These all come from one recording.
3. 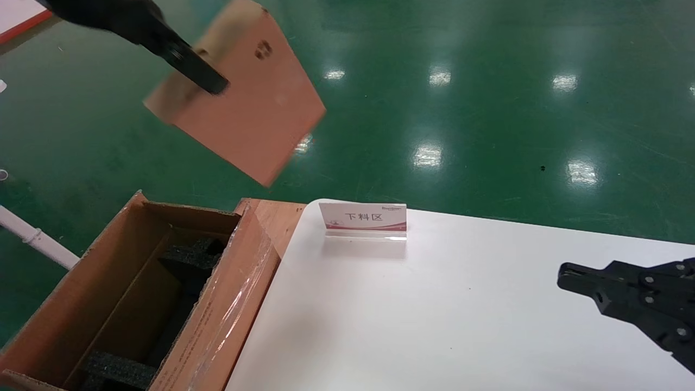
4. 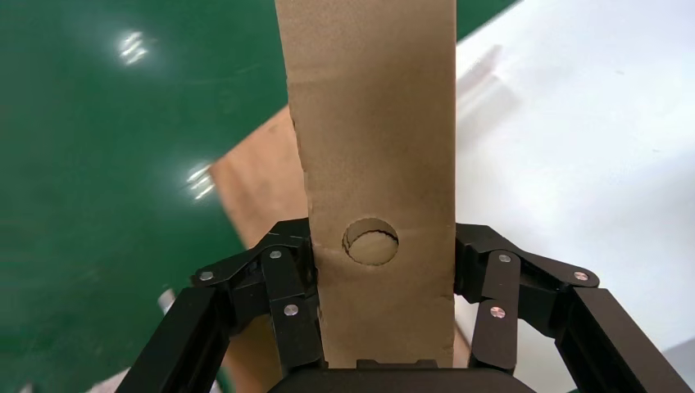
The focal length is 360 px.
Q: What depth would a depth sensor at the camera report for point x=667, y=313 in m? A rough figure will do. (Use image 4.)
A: It's roughly 0.53 metres from the lens.
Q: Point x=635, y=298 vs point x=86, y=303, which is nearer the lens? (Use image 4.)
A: It looks like point x=635, y=298 is nearer.
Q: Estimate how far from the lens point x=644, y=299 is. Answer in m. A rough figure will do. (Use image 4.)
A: 0.54 metres or so.
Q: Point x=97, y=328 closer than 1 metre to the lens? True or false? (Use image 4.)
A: True
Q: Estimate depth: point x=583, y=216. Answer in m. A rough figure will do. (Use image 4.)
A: Maybe 0.55 metres.
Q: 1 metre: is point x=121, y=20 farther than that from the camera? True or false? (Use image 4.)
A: False
